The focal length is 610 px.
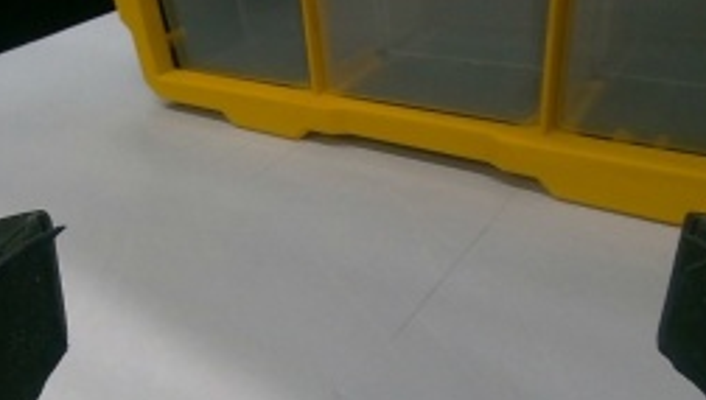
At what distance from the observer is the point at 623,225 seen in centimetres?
25.1

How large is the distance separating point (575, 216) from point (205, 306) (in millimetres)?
154

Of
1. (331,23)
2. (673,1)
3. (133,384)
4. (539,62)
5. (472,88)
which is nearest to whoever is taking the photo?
(133,384)

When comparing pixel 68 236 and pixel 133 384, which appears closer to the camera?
pixel 133 384

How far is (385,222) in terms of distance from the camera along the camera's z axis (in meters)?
0.266

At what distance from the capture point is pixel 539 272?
0.754 ft

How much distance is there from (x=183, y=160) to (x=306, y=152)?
0.227 feet

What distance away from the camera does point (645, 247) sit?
23.7cm

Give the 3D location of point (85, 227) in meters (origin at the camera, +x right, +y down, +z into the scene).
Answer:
(-0.127, 0.013, 0.280)

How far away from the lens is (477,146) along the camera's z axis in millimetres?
280

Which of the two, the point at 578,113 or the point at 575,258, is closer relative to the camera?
the point at 575,258

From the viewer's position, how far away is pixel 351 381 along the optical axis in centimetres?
19.1

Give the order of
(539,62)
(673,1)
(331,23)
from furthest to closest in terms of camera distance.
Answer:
(331,23) > (539,62) > (673,1)

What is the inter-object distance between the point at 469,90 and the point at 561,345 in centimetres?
12.7

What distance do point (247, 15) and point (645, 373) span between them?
25.6 cm

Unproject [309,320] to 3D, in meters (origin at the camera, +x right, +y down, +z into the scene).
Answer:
(-0.016, 0.043, 0.217)

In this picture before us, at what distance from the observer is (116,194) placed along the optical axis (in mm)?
306

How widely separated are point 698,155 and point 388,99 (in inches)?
5.37

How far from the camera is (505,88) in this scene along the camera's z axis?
270mm

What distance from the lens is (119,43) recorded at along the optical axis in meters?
0.539

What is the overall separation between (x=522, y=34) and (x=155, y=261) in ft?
0.587

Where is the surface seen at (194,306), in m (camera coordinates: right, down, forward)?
(-0.061, 0.041, 0.228)

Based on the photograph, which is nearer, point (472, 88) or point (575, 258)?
point (575, 258)
